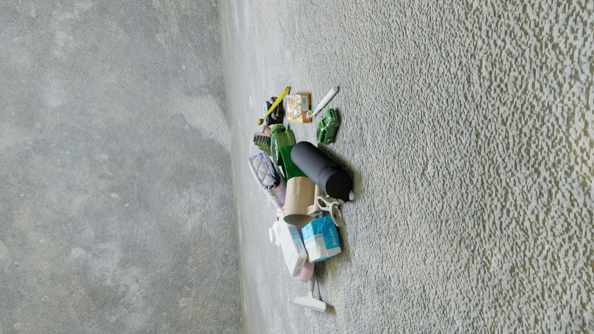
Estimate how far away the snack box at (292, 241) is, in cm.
110.0
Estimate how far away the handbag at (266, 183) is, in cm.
125.8
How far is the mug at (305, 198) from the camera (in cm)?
106.0
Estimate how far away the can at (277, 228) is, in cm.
138.7
